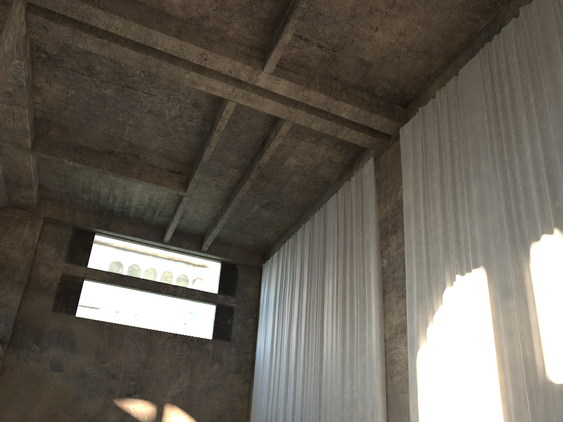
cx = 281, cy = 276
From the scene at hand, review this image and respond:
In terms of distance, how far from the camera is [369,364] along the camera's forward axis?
1028 cm

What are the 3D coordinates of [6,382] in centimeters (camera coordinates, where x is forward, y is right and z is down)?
(1454, -827, 320)

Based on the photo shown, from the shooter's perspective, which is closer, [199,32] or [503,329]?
[503,329]

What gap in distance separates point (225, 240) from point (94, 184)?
5.11 metres

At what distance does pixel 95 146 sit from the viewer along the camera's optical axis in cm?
1360

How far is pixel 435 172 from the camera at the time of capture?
379 inches

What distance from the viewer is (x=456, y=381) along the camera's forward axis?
7890mm

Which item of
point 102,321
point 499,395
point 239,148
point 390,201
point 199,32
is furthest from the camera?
point 102,321

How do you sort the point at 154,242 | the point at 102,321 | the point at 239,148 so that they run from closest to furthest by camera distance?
1. the point at 239,148
2. the point at 102,321
3. the point at 154,242

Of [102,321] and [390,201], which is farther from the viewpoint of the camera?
[102,321]

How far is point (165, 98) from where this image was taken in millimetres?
11700

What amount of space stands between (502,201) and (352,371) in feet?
16.5

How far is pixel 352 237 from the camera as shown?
12.3 m

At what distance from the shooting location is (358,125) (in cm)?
1164

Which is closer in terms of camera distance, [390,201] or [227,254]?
[390,201]

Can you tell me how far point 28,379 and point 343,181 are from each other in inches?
442

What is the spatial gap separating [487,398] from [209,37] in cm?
847

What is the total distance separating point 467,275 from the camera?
26.7ft

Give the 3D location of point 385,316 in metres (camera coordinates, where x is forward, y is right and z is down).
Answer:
(10.45, 2.24, 0.88)

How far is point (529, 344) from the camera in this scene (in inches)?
265

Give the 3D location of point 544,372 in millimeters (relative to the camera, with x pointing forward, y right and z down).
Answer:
(6416, 3486, 1283)

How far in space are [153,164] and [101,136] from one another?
1.64m

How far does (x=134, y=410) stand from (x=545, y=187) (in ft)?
44.2
